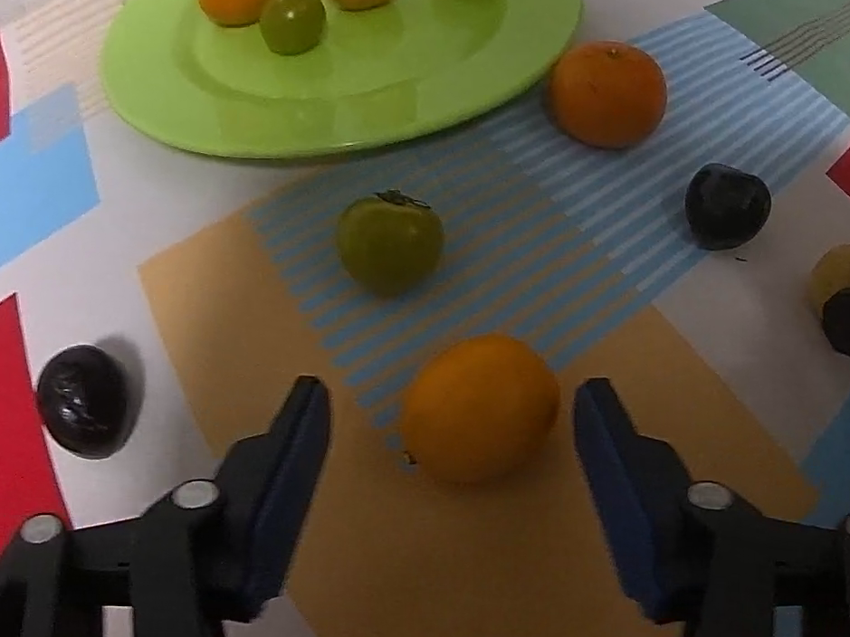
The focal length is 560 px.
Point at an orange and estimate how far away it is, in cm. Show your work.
Location: (481, 407)
Edges: (416, 460), (542, 360)
Apparent span = sqrt((542 - 416)^2 + (460 - 360)^2) = 161 px
Physical span: about 3.5 cm
Distance from the camera = focal length * physical span / apparent span = 560 * 3.5 / 161 = 12.2 cm
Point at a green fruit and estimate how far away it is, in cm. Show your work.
Location: (390, 235)
Edges: (341, 258), (443, 227)
Apparent span = sqrt((443 - 341)^2 + (258 - 227)^2) = 107 px
Physical span: about 2.8 cm
Distance from the camera = focal length * physical span / apparent span = 560 * 2.8 / 107 = 14.7 cm
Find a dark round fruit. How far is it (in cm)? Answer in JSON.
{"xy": [727, 203], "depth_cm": 15.4}
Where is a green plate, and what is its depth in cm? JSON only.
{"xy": [420, 64], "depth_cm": 21.1}
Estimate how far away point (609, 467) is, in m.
0.088
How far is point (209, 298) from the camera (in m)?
0.155
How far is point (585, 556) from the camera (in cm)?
11.6
